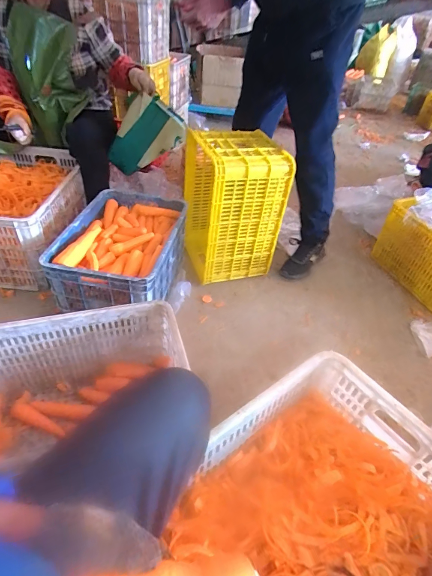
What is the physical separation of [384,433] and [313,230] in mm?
902

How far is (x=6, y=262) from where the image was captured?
1204 millimetres

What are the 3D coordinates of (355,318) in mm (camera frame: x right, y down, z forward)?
(569, 125, 1378)

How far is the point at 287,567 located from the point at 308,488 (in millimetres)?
143

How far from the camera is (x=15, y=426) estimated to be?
928 millimetres

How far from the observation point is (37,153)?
1536 millimetres

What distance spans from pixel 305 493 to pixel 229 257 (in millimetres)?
878

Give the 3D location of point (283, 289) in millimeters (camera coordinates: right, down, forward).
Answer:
(287, 5, 1447)

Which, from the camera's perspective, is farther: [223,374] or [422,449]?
[223,374]

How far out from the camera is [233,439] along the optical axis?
0.690m

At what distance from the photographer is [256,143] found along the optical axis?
1.294m

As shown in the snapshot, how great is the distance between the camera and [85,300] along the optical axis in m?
1.096

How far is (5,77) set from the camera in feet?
4.917

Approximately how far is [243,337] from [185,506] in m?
0.678

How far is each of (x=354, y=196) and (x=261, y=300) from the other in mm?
896

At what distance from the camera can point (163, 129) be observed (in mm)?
1596

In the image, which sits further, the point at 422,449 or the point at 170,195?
the point at 170,195

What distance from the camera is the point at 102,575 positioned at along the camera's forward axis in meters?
0.281

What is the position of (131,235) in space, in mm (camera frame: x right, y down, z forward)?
(-312, -195, 1252)

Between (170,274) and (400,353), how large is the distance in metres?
0.928

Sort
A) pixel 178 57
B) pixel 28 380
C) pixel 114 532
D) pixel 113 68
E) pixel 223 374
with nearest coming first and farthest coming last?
pixel 114 532 → pixel 28 380 → pixel 223 374 → pixel 113 68 → pixel 178 57

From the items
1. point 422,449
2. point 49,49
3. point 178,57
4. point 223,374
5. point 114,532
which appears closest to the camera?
point 114,532

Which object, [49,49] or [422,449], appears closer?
[422,449]
